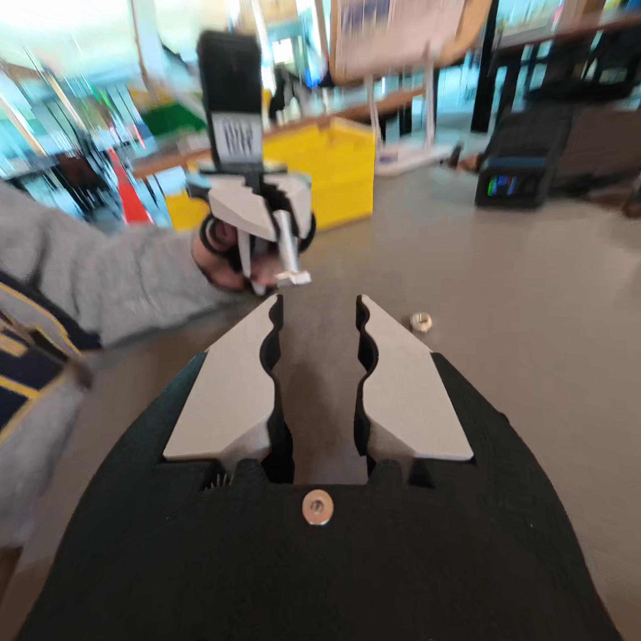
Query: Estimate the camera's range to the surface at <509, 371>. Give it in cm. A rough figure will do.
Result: Depth: 19 cm.
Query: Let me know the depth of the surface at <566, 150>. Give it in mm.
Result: I'd estimate 395 mm.
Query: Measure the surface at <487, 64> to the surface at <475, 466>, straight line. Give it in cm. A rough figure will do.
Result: Approximately 231 cm.
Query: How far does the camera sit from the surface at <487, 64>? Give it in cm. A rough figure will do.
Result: 155 cm or so.
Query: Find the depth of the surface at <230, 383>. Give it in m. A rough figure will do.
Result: 0.08 m or so.
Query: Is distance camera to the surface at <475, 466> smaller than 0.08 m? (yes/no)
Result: yes
